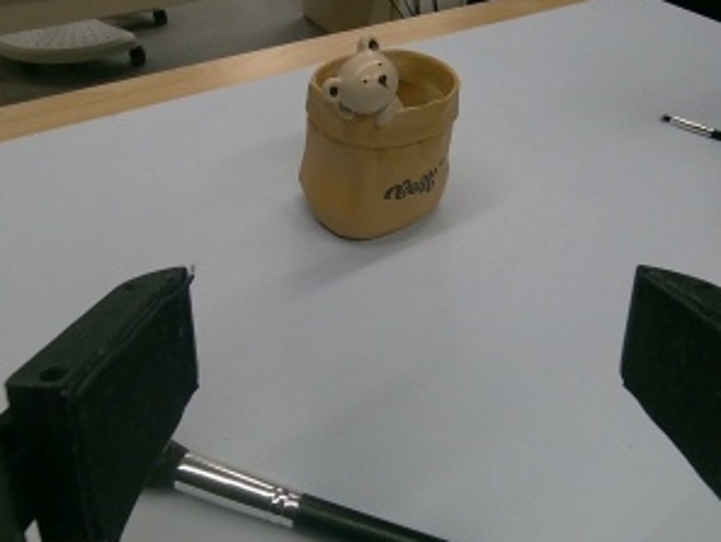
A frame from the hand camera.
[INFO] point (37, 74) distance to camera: 1.685 m
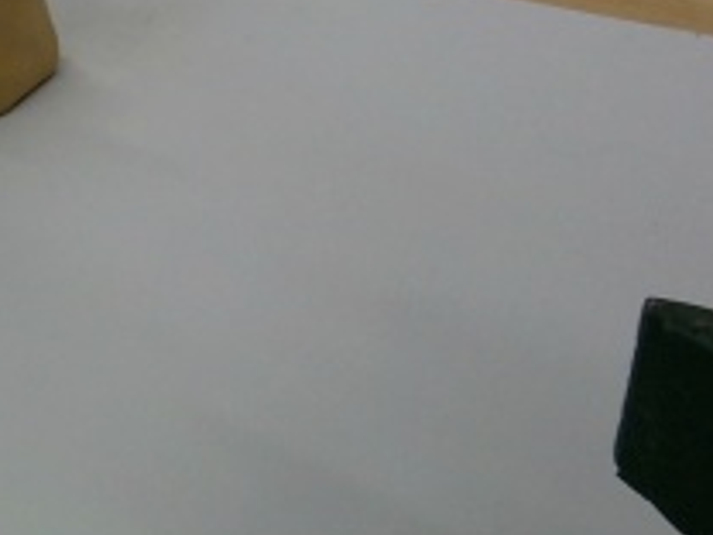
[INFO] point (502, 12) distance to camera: 0.393 m
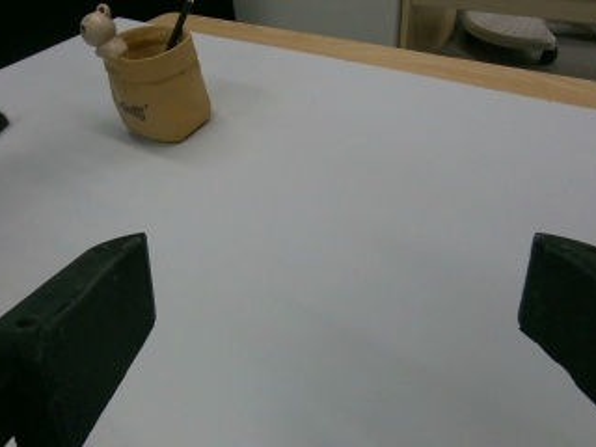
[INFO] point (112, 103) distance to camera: 0.423 m
